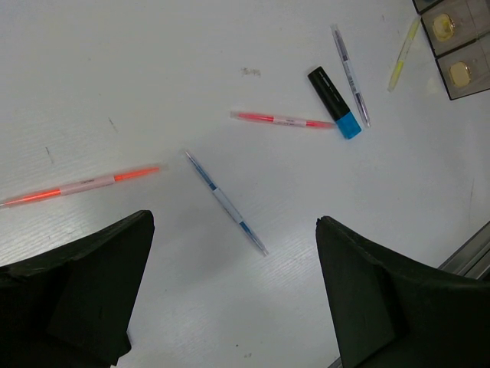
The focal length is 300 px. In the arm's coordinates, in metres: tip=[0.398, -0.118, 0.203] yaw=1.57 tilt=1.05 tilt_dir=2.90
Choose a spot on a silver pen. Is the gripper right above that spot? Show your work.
Silver pen: at (341, 46)
Spot straight below the gripper: (171, 221)
Error right in the picture ≈ 0.226 m
Error up in the picture ≈ 0.252 m
Picture right, in the arm's axes = (cos(yaw), sin(yaw)) = (cos(1.57), sin(1.57)) = (0.001, 1.000)
Picture up, in the arm's axes = (-sin(yaw), cos(yaw)) = (-1.000, 0.001)
Move = error right × picture right + error up × picture up = 0.226 × (0.001, 1.000) + 0.252 × (-1.000, 0.001) = (-0.252, 0.226) m
Goal = tip + move = (0.398, -0.118) + (-0.252, 0.226) = (0.146, 0.108) m
Length of the move = √((-0.252)² + 0.226²) = 0.338 m
Lined up (within 0.02 m)? 0.338 ≥ 0.02, so no
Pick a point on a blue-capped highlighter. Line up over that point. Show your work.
Blue-capped highlighter: at (332, 100)
Spot straight below the gripper: (171, 221)
Error right in the picture ≈ 0.202 m
Error up in the picture ≈ 0.164 m
Picture right, in the arm's axes = (cos(yaw), sin(yaw)) = (cos(1.57), sin(1.57)) = (0.001, 1.000)
Picture up, in the arm's axes = (-sin(yaw), cos(yaw)) = (-1.000, 0.001)
Move = error right × picture right + error up × picture up = 0.202 × (0.001, 1.000) + 0.164 × (-1.000, 0.001) = (-0.164, 0.202) m
Goal = tip + move = (0.398, -0.118) + (-0.164, 0.202) = (0.234, 0.084) m
Length of the move = √((-0.164)² + 0.202²) = 0.260 m
Lined up already (within 0.02 m)? 0.260 ≥ 0.02, so no
